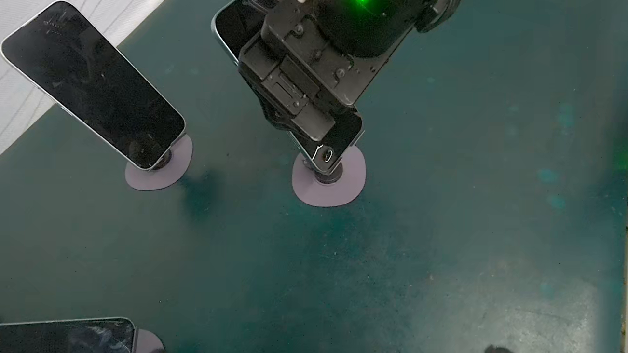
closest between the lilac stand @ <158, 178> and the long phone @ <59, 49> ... The long phone
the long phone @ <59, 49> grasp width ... 7 centimetres
